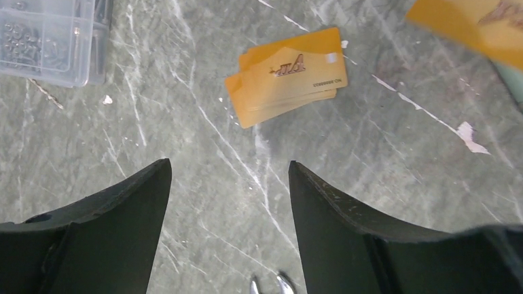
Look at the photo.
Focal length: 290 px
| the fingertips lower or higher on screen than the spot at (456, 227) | Higher. |
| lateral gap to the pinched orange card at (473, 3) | Right 0.132 metres. |
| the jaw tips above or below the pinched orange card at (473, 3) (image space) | Below. |
